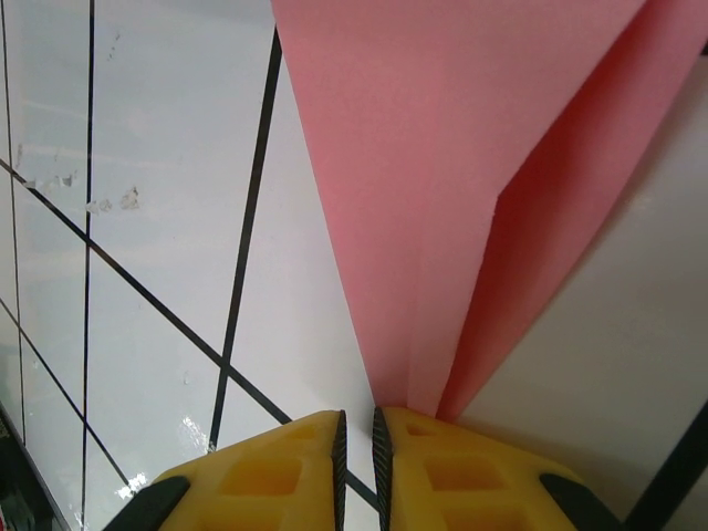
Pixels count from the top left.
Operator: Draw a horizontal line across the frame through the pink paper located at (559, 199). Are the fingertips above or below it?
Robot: below
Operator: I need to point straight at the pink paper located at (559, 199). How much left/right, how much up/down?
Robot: right by 1.1 inches, then up by 2.1 inches
